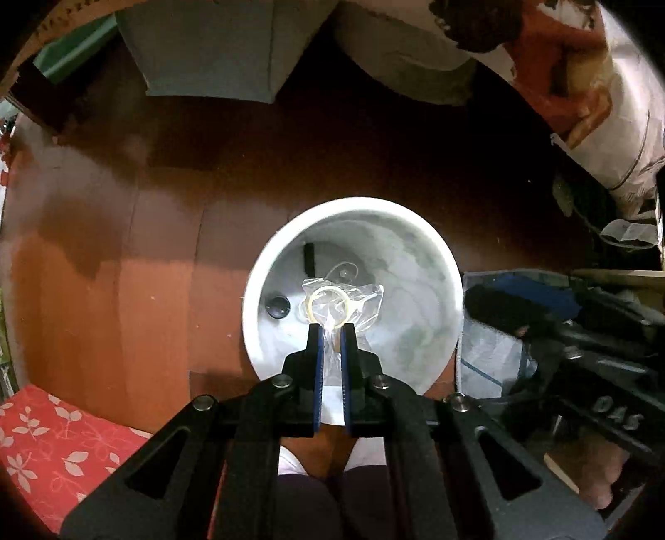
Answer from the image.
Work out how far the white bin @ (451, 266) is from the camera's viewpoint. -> Roughly 0.205 m.
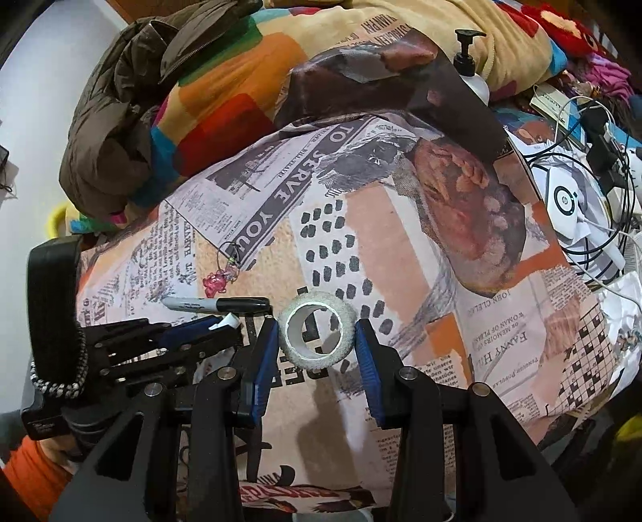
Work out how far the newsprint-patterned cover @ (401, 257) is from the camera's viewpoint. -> Roughly 0.174 m.
